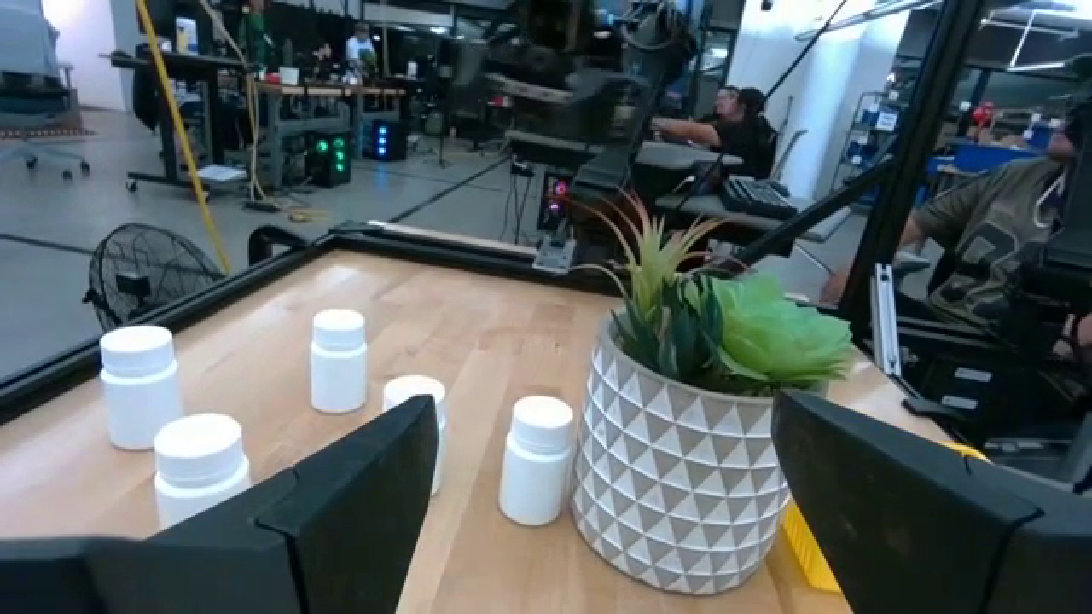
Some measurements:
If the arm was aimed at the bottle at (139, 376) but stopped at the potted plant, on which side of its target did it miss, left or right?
right
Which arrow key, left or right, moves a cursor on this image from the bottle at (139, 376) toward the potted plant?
right
